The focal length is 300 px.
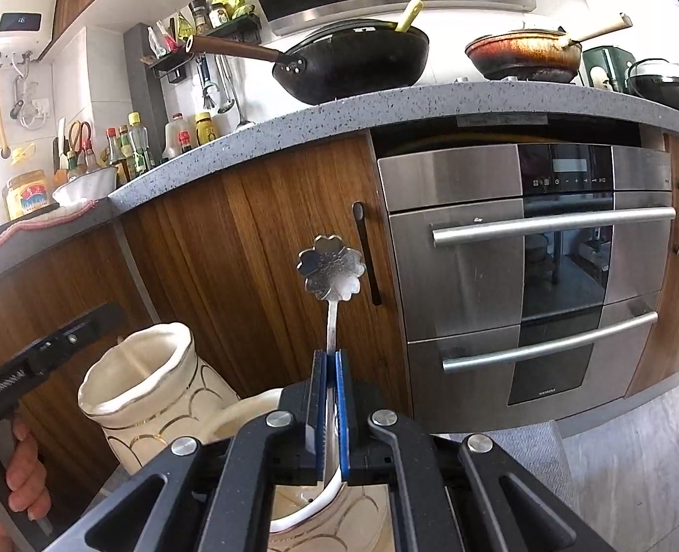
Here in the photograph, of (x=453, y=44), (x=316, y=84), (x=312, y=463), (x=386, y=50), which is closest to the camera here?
(x=312, y=463)

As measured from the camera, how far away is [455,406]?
524mm

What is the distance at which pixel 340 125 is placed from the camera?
336 millimetres

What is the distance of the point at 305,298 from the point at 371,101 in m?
0.301

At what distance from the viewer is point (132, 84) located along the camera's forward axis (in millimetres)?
753

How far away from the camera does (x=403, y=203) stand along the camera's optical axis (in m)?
0.392

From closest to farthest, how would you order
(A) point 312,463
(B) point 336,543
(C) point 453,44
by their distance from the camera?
1. (A) point 312,463
2. (B) point 336,543
3. (C) point 453,44

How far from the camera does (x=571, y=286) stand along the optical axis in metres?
0.398

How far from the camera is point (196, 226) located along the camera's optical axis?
1.456 feet

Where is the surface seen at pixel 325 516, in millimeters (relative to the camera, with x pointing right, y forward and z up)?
(-4, 88, -91)

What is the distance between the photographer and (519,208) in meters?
0.368

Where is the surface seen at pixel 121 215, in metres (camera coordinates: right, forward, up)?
(-0.407, 0.452, 0.119)

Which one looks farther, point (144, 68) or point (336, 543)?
point (144, 68)

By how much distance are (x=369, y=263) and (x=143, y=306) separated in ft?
1.469

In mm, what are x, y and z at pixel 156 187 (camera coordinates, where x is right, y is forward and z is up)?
(-283, 393, 141)

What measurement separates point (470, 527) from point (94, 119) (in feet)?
3.746

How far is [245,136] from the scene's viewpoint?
35.1cm

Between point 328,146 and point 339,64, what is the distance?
0.240 meters

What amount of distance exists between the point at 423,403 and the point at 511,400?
193 mm

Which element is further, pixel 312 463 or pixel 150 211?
pixel 150 211

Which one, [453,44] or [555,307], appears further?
[453,44]

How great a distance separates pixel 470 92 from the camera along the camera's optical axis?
0.965ft

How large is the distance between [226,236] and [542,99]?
1.641 feet
